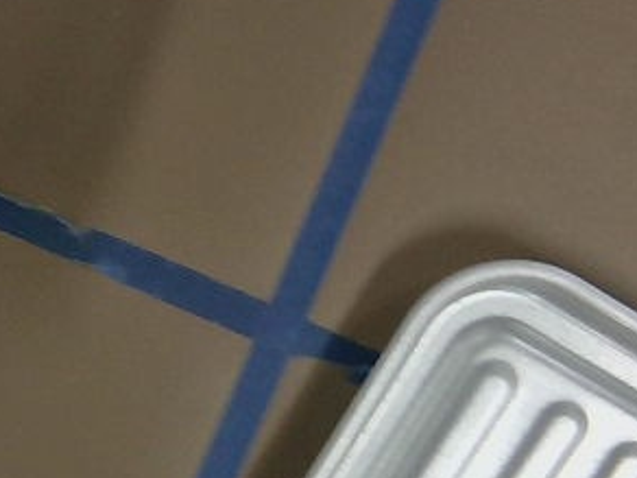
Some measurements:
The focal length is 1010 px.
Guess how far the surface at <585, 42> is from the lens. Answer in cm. 24.6 cm
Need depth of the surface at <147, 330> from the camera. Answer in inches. 9.6 in
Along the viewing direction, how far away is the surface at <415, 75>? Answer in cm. 24.3 cm
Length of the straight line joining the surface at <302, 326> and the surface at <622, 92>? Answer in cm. 9.2 cm
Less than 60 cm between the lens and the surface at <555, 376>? yep
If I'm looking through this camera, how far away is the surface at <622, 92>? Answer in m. 0.248 m
